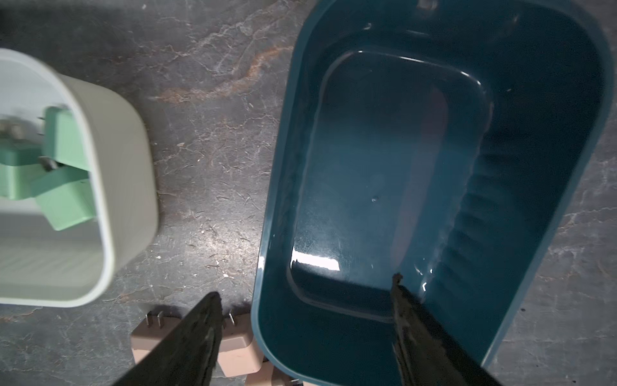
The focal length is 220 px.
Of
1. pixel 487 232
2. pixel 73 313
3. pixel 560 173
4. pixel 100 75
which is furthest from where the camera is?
pixel 73 313

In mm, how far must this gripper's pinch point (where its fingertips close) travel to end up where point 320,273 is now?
122

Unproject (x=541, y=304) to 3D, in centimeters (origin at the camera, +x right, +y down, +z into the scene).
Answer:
(22.6, 10.3, 20.4)

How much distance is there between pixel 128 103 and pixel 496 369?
42.9cm

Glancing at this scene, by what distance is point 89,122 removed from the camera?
13.8 cm

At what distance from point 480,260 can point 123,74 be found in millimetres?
333

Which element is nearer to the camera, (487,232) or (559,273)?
(487,232)

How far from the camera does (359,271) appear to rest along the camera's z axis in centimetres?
20.9

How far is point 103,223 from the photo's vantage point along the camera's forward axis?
5.79 inches

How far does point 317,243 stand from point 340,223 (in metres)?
0.029

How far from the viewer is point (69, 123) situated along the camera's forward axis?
0.163 metres

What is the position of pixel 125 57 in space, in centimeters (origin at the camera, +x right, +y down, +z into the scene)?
(-15.5, -10.6, 18.7)

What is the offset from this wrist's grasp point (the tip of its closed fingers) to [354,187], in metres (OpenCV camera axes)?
(0.044, -0.052, 0.097)

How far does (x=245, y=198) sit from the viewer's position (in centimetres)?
20.4

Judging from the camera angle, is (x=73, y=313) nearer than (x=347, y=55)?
No

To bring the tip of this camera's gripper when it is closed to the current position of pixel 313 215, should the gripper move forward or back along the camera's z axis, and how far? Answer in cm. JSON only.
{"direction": "forward", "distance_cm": 10.7}

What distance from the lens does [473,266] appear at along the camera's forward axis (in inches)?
6.90

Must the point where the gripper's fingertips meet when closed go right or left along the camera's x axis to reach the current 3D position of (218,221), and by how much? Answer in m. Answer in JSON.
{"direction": "left", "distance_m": 0.084}

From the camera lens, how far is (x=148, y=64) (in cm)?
18.7

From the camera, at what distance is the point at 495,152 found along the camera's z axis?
174mm

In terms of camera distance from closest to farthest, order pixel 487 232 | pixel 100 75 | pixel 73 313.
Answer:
pixel 487 232 → pixel 100 75 → pixel 73 313

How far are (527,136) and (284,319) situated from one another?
0.226 meters

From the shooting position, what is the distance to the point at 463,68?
0.168 m

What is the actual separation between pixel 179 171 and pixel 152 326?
0.156 meters

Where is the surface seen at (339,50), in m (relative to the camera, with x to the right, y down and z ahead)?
(0.028, -0.101, 0.170)

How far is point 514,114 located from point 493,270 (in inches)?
4.25
